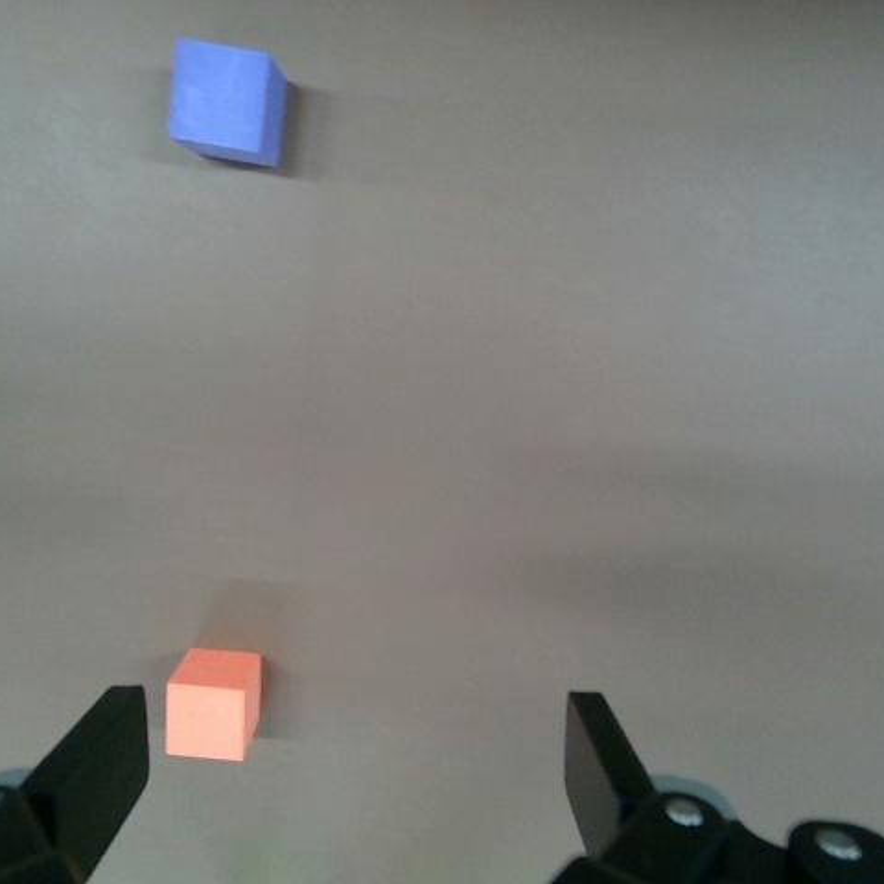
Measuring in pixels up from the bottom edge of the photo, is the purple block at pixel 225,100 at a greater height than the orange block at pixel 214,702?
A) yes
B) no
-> A)
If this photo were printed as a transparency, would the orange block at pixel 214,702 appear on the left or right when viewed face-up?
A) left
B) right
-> A)
